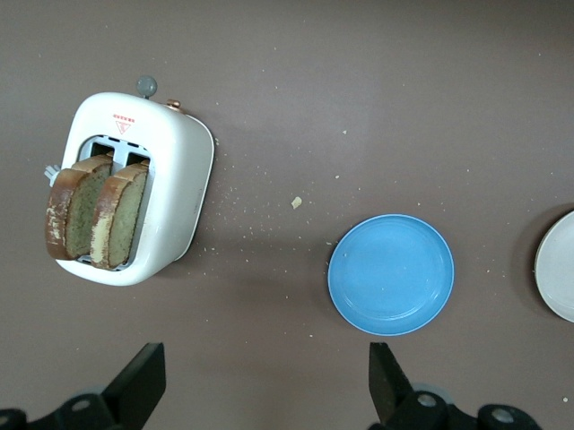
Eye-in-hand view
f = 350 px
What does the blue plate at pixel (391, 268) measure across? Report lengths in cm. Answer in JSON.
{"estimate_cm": 19.4}
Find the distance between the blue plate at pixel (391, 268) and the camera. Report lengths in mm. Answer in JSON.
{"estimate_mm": 558}
